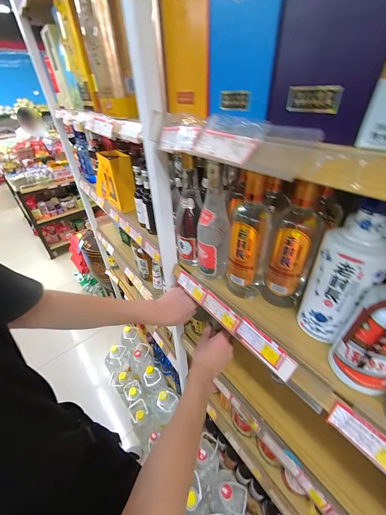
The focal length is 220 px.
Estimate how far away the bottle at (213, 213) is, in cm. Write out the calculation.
Opposite edges: (213, 161), (213, 278)
Physical size: about 23.7 cm
Size in the image = 278 - 161 = 117 px
Distance = focal length * physical size / size in the image = 220 * 23.7 / 117 = 44.6 cm
